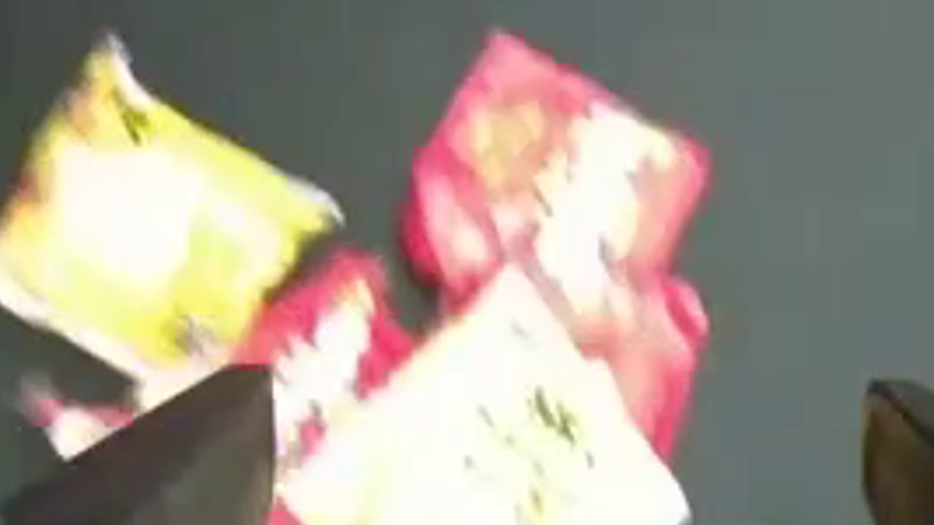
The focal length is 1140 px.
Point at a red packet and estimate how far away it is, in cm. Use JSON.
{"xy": [550, 176], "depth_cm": 32.5}
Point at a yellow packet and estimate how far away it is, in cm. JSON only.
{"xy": [155, 229], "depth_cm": 29.2}
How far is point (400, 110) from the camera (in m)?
0.331
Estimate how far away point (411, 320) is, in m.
0.308
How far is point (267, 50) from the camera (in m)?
0.330
